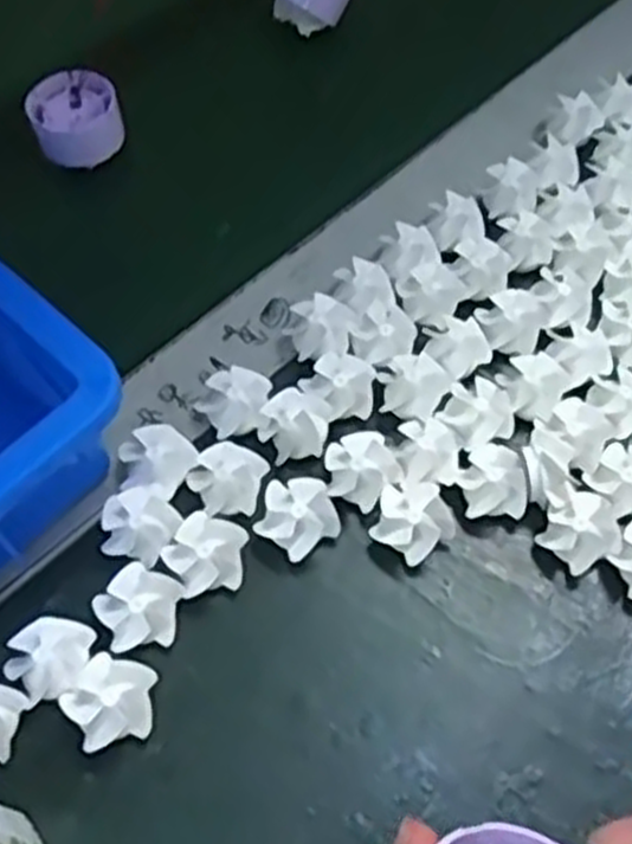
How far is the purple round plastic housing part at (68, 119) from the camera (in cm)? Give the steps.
Edge pixels: (27, 119), (123, 119)
Actual size: about 5.3 cm
Size in the image = 123 - 27 = 96 px
Focal length: about 930 px
Depth = focal length * actual size / size in the image = 930 * 5.3 / 96 = 51.3 cm
